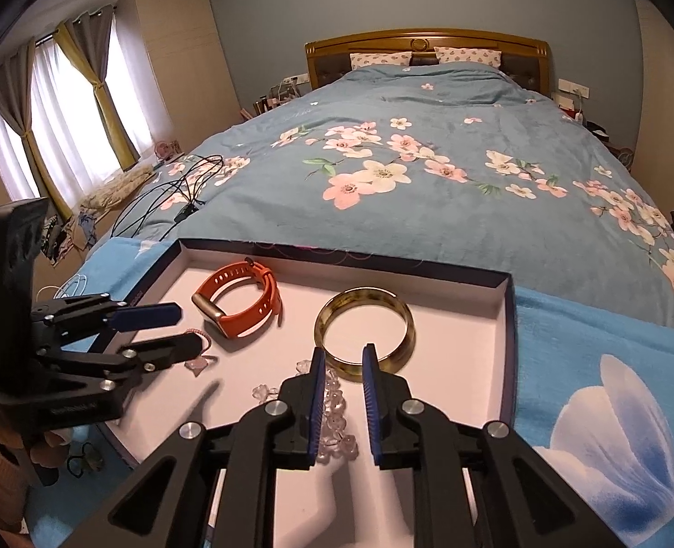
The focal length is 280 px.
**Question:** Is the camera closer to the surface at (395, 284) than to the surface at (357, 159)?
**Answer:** Yes.

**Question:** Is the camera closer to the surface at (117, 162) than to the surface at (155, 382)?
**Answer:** No.

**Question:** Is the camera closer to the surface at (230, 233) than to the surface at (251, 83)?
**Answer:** Yes.

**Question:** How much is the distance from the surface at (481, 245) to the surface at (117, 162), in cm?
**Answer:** Close to 273.1 centimetres.

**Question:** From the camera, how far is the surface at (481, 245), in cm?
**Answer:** The depth is 31.5 centimetres.

